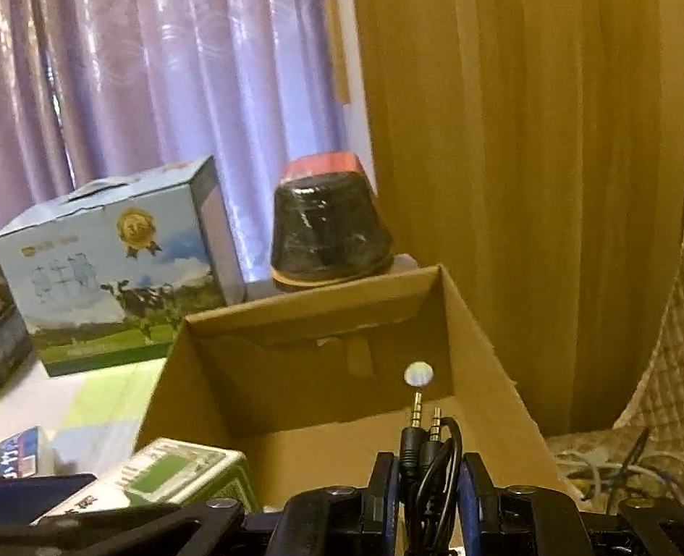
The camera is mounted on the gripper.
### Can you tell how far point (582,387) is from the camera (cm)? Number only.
90.6

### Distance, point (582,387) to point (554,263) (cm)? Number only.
27.3

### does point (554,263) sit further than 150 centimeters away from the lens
No

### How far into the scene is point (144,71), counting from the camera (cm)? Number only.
142.3

